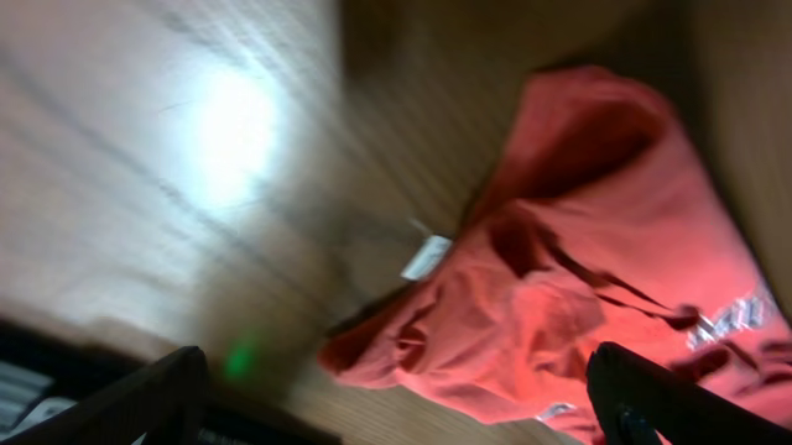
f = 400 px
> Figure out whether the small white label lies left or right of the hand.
right
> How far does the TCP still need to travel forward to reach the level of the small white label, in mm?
112 mm
